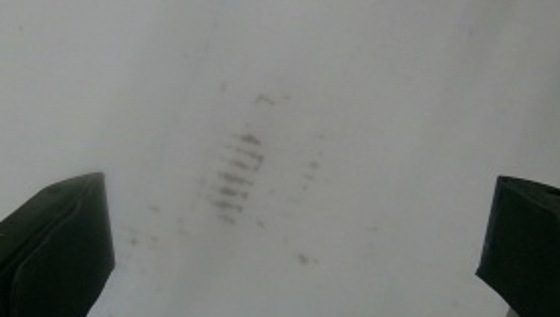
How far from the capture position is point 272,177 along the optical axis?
1.125 feet

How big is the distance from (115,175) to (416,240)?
24.6 centimetres

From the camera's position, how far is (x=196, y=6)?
1.145 feet

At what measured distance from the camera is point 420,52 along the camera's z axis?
348 millimetres

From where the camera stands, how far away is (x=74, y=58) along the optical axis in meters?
0.347

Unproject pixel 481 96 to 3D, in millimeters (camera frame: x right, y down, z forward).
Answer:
(157, -48, 347)

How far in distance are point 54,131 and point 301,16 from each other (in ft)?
0.728

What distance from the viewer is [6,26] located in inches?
13.69

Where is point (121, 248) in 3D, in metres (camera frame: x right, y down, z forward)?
(-0.129, 0.073, 0.339)

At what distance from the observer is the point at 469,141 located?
1.135 feet

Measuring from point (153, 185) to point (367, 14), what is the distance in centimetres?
21.8

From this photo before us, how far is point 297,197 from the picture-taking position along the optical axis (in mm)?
342

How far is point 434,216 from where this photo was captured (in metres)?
0.343

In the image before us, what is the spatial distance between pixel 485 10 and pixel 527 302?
0.321 metres

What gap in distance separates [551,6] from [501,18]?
0.126ft

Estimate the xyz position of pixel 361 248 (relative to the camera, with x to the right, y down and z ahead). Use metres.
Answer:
(0.064, 0.071, 0.341)

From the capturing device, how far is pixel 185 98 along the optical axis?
1.134 feet

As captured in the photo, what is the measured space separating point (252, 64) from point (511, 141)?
212 mm
